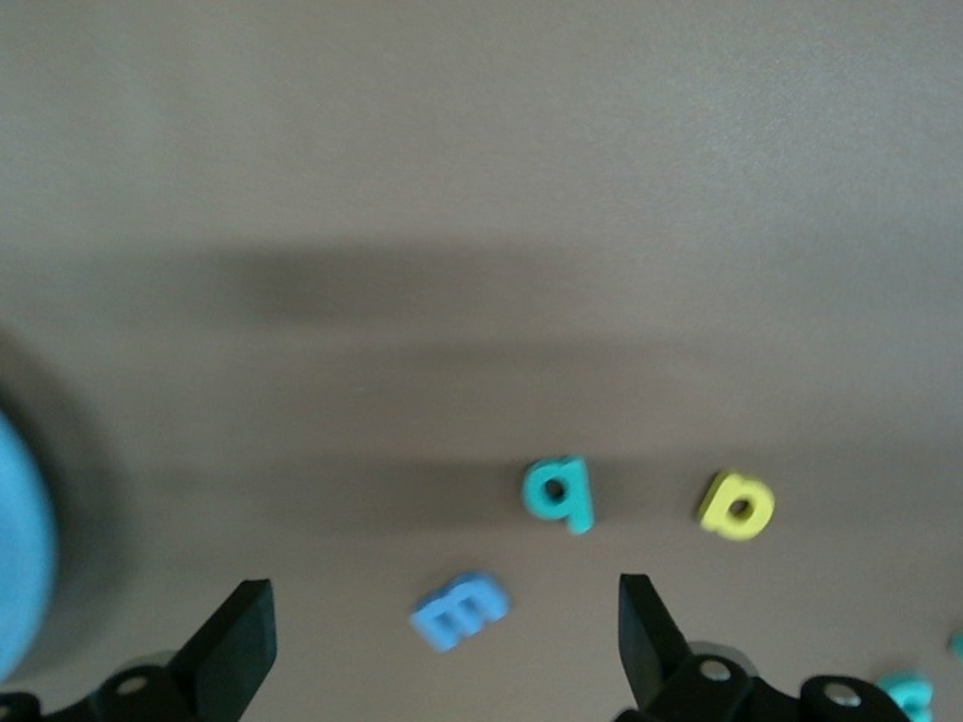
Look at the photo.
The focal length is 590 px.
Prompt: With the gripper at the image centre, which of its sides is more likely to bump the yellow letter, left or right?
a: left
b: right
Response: b: right

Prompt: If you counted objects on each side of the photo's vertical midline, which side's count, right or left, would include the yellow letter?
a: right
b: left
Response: a: right

